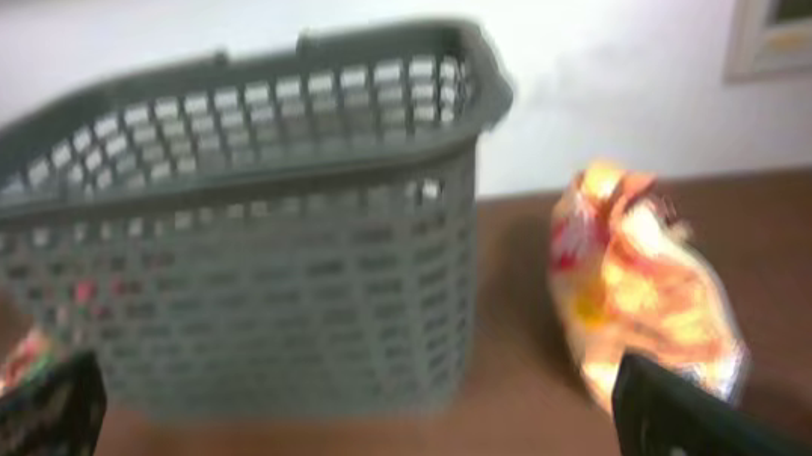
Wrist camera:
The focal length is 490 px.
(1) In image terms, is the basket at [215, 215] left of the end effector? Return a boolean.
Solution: true
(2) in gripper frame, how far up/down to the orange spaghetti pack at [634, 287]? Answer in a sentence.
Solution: The gripper should go 12.1 cm down.
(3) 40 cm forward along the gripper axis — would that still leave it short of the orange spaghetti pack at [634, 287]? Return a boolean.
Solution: false
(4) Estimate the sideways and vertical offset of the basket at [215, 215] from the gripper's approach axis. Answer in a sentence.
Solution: It's 9.0 cm left and 6.0 cm down.
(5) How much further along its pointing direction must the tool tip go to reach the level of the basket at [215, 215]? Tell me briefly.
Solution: Approximately 19.0 cm.
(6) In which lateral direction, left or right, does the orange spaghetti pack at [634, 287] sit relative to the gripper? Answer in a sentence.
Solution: Pretty sure it's right.
